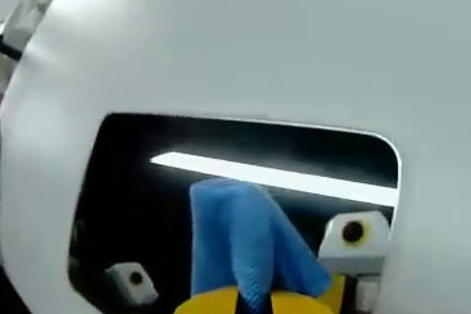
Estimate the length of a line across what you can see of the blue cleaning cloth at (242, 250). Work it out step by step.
True size ~ 5.4 cm
Opposite edges: (192, 251), (309, 249)
Size in the image = sqrt((309 - 192)**2 + (251 - 249)**2) = 117 px
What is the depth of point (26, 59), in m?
0.436
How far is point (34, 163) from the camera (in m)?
0.277
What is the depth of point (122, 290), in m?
0.167
